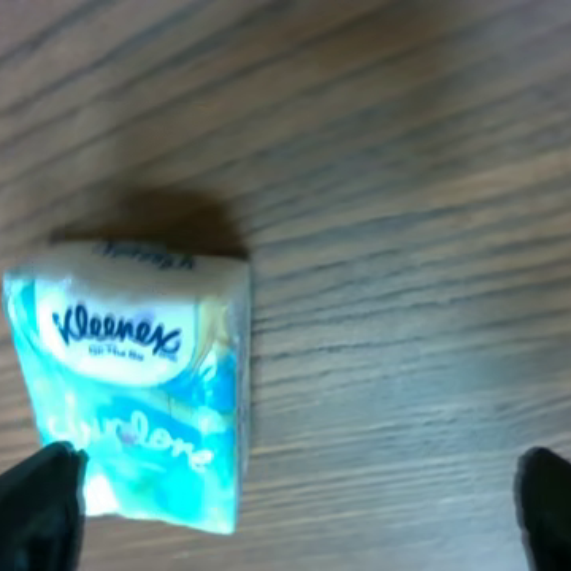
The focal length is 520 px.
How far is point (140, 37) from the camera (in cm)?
10.7
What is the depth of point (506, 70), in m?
0.108
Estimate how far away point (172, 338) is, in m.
0.110
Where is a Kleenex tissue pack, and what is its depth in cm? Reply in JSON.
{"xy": [126, 311], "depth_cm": 10.9}
